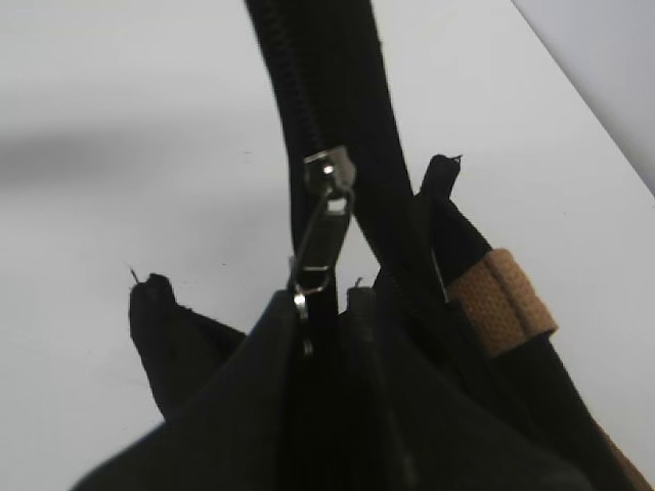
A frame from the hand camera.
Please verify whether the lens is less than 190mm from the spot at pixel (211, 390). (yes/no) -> yes
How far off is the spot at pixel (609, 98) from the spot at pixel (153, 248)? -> Close to 402mm.
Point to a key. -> There isn't a key in this view.
